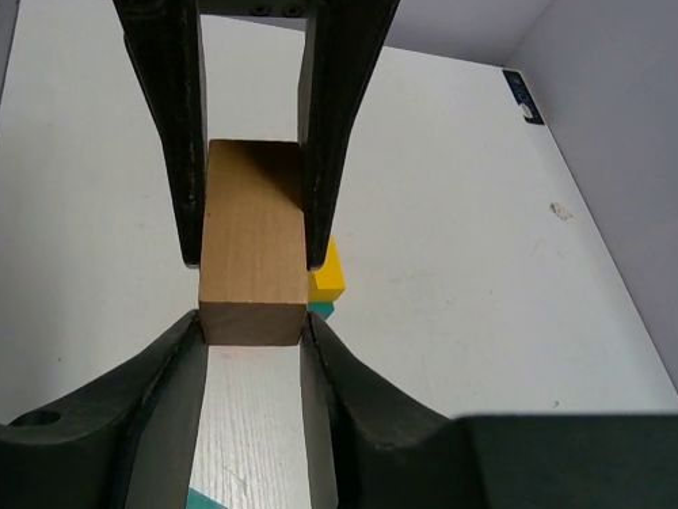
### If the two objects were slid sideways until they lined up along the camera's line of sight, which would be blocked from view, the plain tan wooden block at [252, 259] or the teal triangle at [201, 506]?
the teal triangle

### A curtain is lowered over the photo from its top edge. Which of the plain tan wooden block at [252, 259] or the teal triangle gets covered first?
the plain tan wooden block

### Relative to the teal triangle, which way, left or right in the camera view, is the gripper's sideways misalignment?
right

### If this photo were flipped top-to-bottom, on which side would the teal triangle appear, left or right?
left

